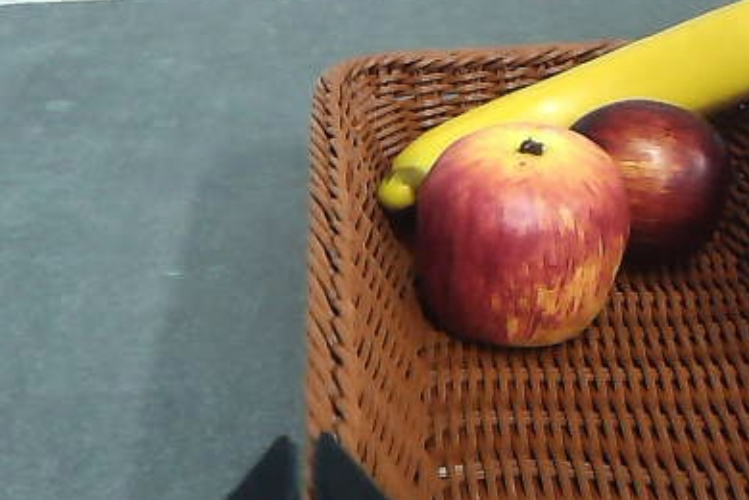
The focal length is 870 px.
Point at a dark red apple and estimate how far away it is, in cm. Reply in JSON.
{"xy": [519, 206], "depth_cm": 27.0}
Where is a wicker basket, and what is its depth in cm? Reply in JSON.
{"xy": [673, 481], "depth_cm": 25.6}
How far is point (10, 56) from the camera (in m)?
0.61
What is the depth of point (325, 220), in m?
0.28
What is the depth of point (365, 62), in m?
0.39
